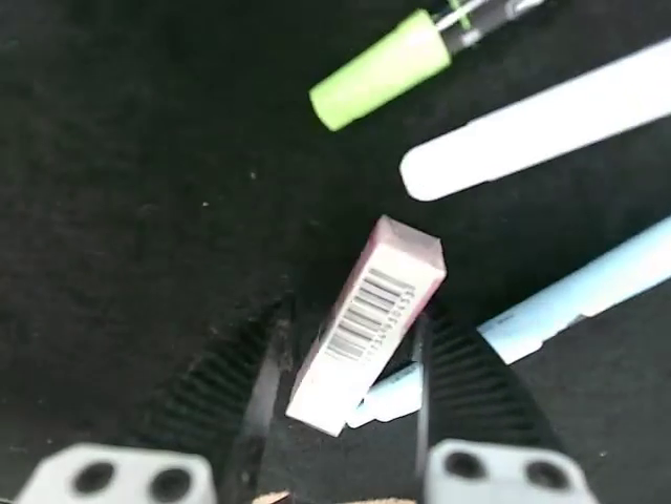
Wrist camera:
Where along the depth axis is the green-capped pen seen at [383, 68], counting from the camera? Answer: approximately 9.1 centimetres
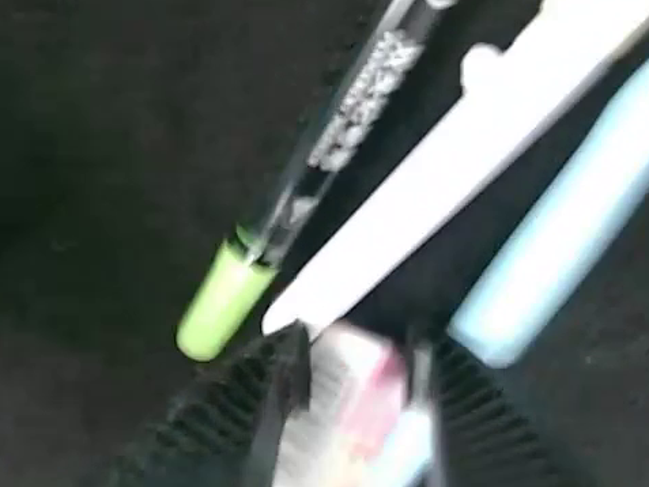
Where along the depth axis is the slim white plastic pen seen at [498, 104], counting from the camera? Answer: approximately 9.9 centimetres
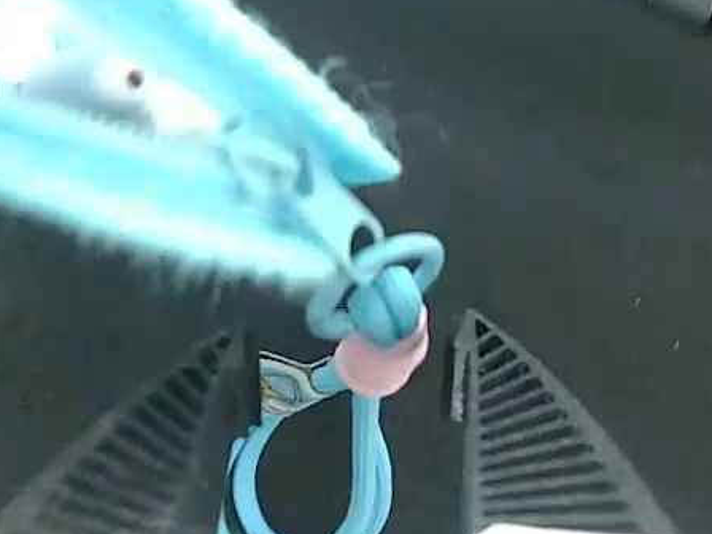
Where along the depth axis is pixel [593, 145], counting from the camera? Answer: approximately 32.2 centimetres
